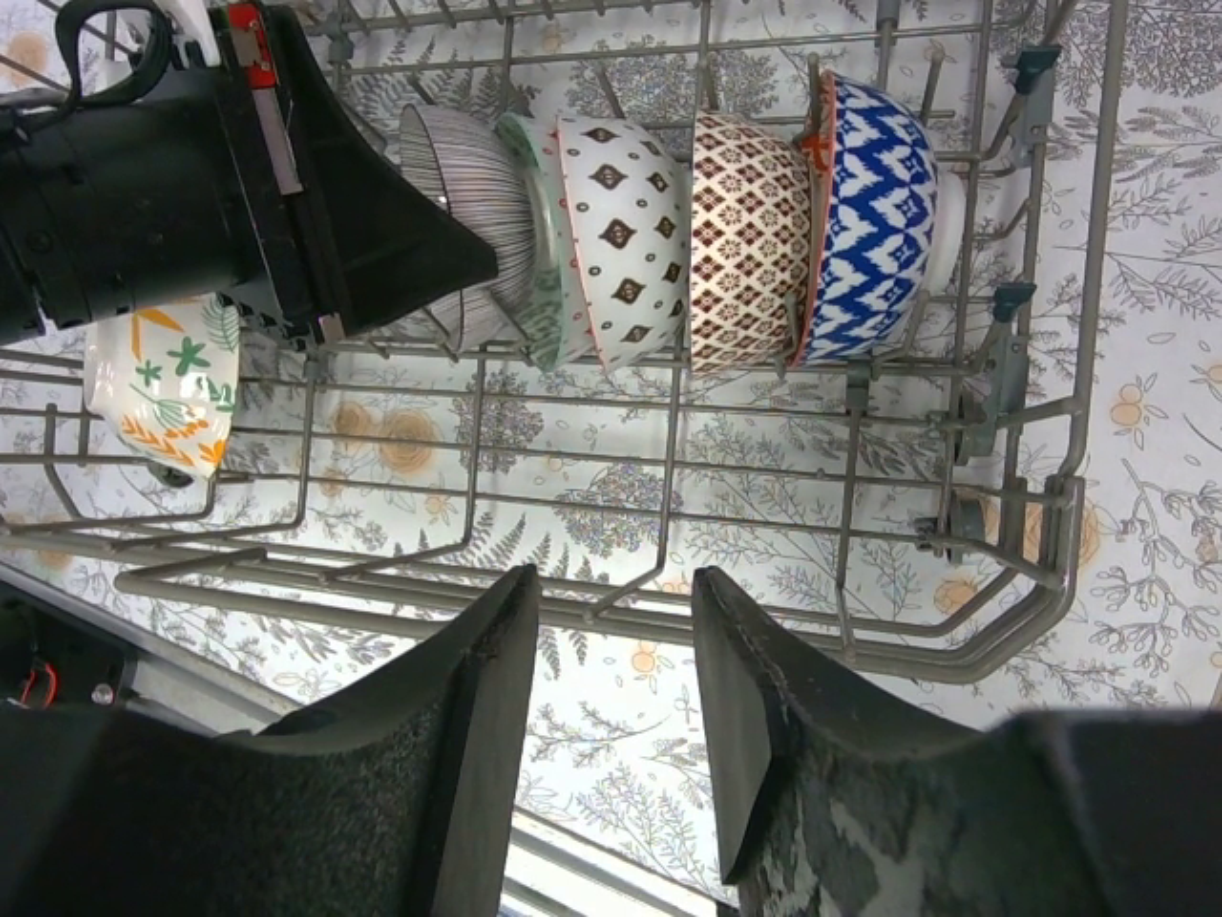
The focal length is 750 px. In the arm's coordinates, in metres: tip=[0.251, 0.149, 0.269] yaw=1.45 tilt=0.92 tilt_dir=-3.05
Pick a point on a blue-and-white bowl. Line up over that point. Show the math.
Blue-and-white bowl: at (881, 182)
Where the gripper would land: (750, 508)
Offset right in the image ≈ 0.060 m
Offset up in the image ≈ 0.118 m
Image right, in the arm's axes = (cos(yaw), sin(yaw)) = (cos(1.45), sin(1.45)) = (0.121, 0.993)
Image up, in the arm's axes = (-sin(yaw), cos(yaw)) = (-0.993, 0.121)
Move = offset right × image right + offset up × image up = 0.060 × (0.121, 0.993) + 0.118 × (-0.993, 0.121) = (-0.110, 0.074) m
Goal = tip + move = (0.251, 0.149) + (-0.110, 0.074) = (0.141, 0.223) m
Distance to move = √((-0.110)² + 0.074²) = 0.133 m
Lined up before the move (within 0.02 m)? 0.133 ≥ 0.02, so no
